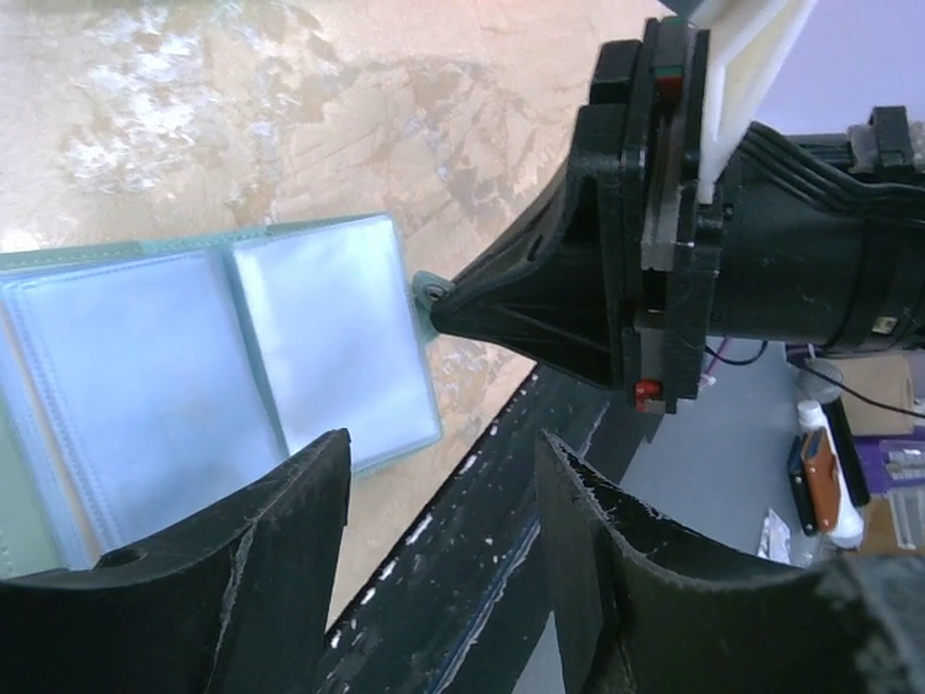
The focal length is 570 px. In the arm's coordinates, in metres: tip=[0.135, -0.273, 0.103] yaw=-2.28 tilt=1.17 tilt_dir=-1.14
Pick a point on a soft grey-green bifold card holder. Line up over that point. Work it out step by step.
Soft grey-green bifold card holder: pixel (171, 367)
Where the gripper would land: (275, 440)
Offset right in the image ≈ -0.043 m
Offset up in the image ≈ 0.022 m
Image right, in the arm's axes = (cos(yaw), sin(yaw)) = (cos(-2.28), sin(-2.28)) = (-0.651, -0.759)
Image up, in the arm's axes = (-sin(yaw), cos(yaw)) = (0.759, -0.651)
Move = offset right × image right + offset up × image up = -0.043 × (-0.651, -0.759) + 0.022 × (0.759, -0.651) = (0.045, 0.018) m
Target = tip + move = (0.135, -0.273) + (0.045, 0.018) = (0.180, -0.255) m
Length of the move = √(0.045² + 0.018²) = 0.048 m
Lined up to begin with (within 0.02 m)? 0.048 ≥ 0.02, so no
